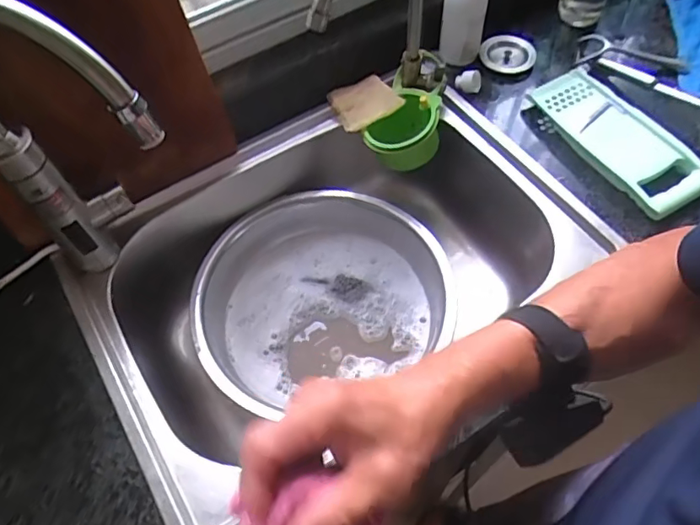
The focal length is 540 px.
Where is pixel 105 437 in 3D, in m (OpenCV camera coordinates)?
(-0.253, 0.182, 0.552)

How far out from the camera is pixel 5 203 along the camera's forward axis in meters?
0.60

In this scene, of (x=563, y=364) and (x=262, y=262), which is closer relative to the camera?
(x=563, y=364)

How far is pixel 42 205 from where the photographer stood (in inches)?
22.02

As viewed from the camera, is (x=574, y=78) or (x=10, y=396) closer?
(x=10, y=396)

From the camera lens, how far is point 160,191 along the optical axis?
0.70 metres

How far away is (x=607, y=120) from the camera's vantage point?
2.373 ft

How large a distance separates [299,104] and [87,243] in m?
0.36

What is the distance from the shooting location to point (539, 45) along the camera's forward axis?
80.4 centimetres

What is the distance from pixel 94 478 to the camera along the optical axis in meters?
0.54

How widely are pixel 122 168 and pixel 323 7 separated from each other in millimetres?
304

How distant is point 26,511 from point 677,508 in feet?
1.84

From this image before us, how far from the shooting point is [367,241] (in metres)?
0.82

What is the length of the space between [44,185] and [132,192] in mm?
142

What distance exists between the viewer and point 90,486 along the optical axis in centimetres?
53.2

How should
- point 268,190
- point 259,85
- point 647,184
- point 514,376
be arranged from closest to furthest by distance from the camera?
point 514,376 < point 647,184 < point 259,85 < point 268,190

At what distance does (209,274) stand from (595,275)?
0.50m

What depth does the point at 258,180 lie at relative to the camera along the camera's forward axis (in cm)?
97.3

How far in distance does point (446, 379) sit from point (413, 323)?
0.46 meters

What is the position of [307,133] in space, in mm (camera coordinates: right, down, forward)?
(-59, -180, 754)

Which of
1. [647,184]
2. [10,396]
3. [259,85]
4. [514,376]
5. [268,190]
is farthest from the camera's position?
[268,190]

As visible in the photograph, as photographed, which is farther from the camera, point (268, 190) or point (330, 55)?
point (268, 190)

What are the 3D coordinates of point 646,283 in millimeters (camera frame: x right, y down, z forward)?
(198, 14, 356)
